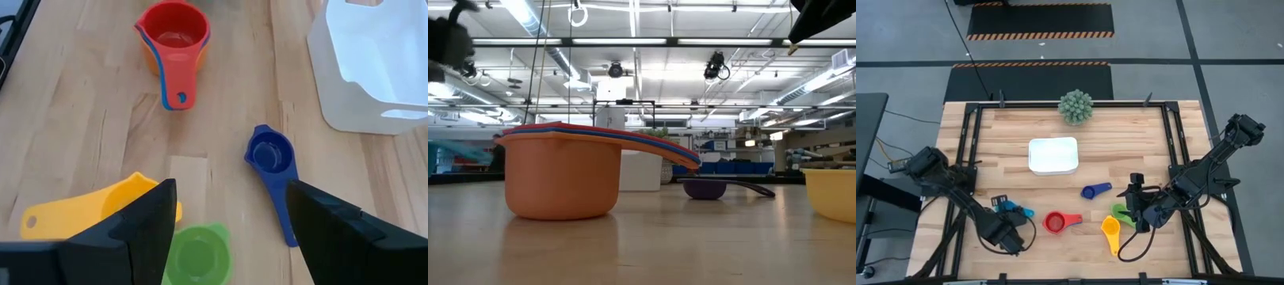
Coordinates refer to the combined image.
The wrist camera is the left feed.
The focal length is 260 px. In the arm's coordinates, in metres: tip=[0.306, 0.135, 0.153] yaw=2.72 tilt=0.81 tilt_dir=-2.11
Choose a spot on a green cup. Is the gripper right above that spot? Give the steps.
Green cup: pixel (196, 253)
Going straight down, the gripper lands at: (202, 229)
Error right in the picture: about -0.004 m
Error up in the picture: about -0.021 m
Picture right, in the arm's axes = (cos(yaw), sin(yaw)) = (cos(2.72), sin(2.72)) = (-0.912, 0.409)
Picture up, in the arm's axes = (-sin(yaw), cos(yaw)) = (-0.409, -0.912)
Move = error right * picture right + error up * picture up = -0.004 * (-0.912, 0.409) + (-0.021) * (-0.409, -0.912) = (0.012, 0.018) m
Target = tip + move = (0.306, 0.135) + (0.012, 0.018) = (0.318, 0.153) m
Length of the move = sqrt(0.012^2 + 0.018^2) = 0.022 m
Lined up (within 0.02 m)? 0.022 >= 0.02, so no
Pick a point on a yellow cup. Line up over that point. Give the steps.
Yellow cup: pixel (89, 213)
Going straight down, the gripper lands at: (202, 229)
Error right in the picture: about -0.102 m
Error up in the picture: about 0.009 m
Picture right, in the arm's axes = (cos(yaw), sin(yaw)) = (cos(2.72), sin(2.72)) = (-0.912, 0.409)
Picture up, in the arm's axes = (-sin(yaw), cos(yaw)) = (-0.409, -0.912)
Move = error right * picture right + error up * picture up = -0.102 * (-0.912, 0.409) + 0.009 * (-0.409, -0.912) = (0.089, -0.050) m
Target = tip + move = (0.306, 0.135) + (0.089, -0.050) = (0.395, 0.085) m
Length of the move = sqrt(0.089^2 + (-0.050)^2) = 0.102 m
Lined up before the move (within 0.02 m)? 0.102 >= 0.02, so no
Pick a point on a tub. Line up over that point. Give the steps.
Tub: pixel (346, 87)
Going straight down, the gripper lands at: (202, 229)
Error right in the picture: about 0.161 m
Error up in the picture: about 0.155 m
Picture right, in the arm's axes = (cos(yaw), sin(yaw)) = (cos(2.72), sin(2.72)) = (-0.912, 0.409)
Picture up, in the arm's axes = (-sin(yaw), cos(yaw)) = (-0.409, -0.912)
Move = error right * picture right + error up * picture up = 0.161 * (-0.912, 0.409) + 0.155 * (-0.409, -0.912) = (-0.210, -0.076) m
Target = tip + move = (0.306, 0.135) + (-0.210, -0.076) = (0.096, 0.059) m
Length of the move = sqrt((-0.210)^2 + (-0.076)^2) = 0.223 m
Lined up before the move (within 0.02 m)? 0.223 >= 0.02, so no
